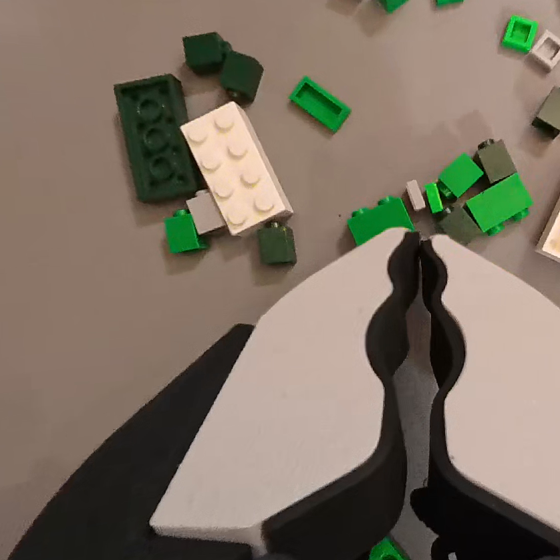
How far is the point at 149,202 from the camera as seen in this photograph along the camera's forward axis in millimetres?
168

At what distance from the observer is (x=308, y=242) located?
0.513 feet

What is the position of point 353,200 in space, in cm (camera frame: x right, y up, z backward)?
(2.2, 2.2, -15.3)

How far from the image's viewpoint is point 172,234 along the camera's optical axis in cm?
15.8

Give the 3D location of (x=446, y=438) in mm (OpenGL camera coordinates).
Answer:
(23, -22, -71)

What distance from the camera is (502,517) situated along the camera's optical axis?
0.198ft

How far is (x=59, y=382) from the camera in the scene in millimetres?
176

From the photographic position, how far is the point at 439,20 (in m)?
0.145

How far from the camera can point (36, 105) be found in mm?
177

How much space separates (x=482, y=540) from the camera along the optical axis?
66 mm

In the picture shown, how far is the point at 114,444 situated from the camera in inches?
3.23
